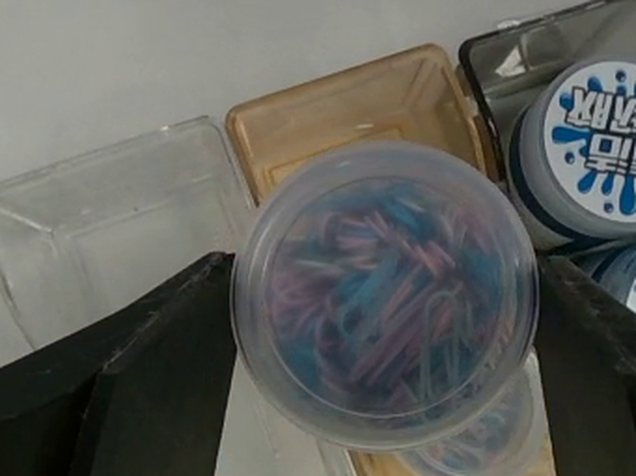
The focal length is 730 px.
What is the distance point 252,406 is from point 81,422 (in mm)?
217

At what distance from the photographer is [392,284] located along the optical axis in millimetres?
132

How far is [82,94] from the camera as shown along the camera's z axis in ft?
1.016

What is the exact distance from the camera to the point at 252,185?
0.794 ft

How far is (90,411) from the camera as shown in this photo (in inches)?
3.38

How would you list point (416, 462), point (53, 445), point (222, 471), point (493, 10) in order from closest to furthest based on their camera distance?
1. point (53, 445)
2. point (416, 462)
3. point (222, 471)
4. point (493, 10)

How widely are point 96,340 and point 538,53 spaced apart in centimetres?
19.6

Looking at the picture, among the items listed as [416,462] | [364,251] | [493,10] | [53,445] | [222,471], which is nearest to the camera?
[53,445]

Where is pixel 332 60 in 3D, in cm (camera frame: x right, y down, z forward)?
(0.7, -7.7, 31.5)

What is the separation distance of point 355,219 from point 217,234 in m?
0.176

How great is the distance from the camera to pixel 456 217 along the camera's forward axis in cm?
13.2

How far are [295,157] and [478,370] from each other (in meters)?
0.135

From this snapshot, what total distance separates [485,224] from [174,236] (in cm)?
19.2

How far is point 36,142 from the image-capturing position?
307 millimetres

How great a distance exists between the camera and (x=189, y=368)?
0.118 m

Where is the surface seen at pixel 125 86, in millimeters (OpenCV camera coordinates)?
(-78, -63, 311)

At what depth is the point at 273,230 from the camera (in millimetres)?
137

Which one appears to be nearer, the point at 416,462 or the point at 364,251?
the point at 364,251

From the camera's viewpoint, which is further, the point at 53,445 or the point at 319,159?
the point at 319,159

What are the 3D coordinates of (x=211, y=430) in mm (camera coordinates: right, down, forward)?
(-18, 33, 131)

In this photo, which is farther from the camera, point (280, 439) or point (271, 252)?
point (280, 439)

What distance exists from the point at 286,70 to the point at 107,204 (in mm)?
91

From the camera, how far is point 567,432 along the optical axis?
0.383ft
